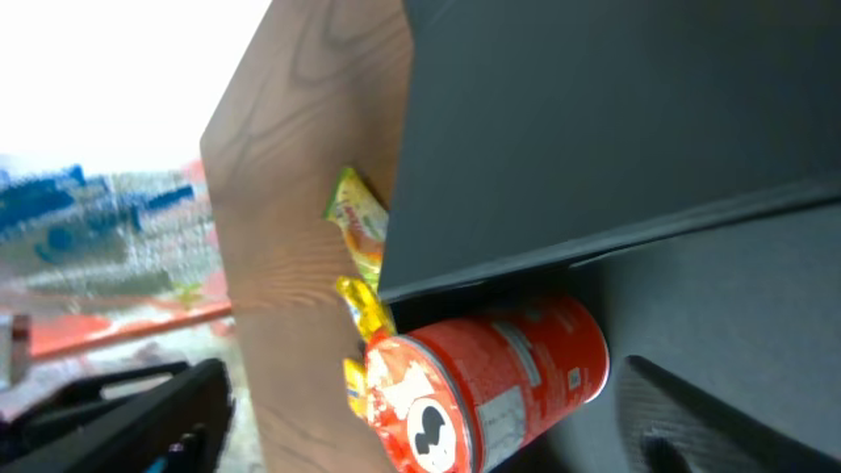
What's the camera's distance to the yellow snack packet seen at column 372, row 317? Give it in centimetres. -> 35.1 centimetres
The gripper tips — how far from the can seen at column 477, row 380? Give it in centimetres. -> 7.9 centimetres
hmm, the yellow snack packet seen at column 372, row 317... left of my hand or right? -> left
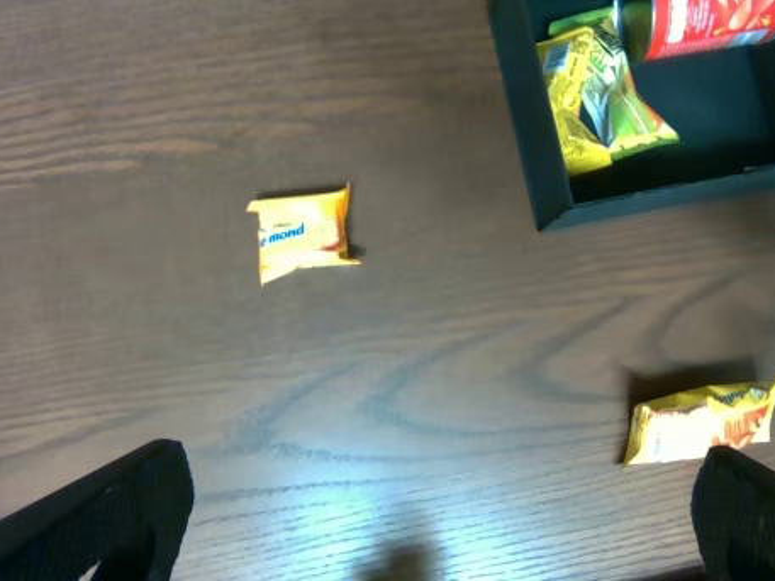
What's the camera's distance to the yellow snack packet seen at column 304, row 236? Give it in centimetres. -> 38.3 centimetres
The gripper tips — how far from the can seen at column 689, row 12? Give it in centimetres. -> 38.3 centimetres
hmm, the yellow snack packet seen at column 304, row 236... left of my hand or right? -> left
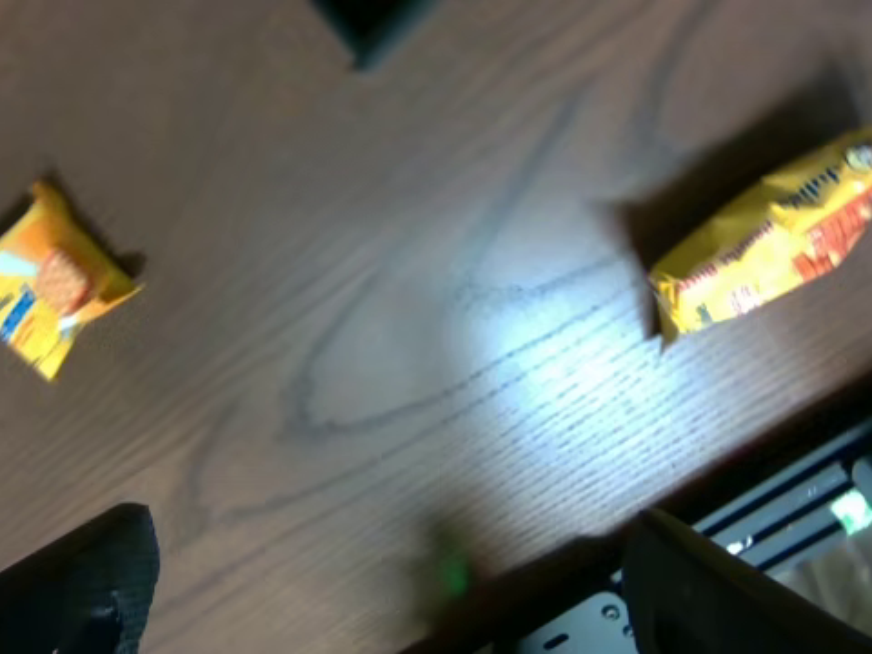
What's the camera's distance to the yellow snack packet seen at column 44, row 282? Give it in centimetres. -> 24.8 centimetres
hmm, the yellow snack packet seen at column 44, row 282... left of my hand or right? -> left
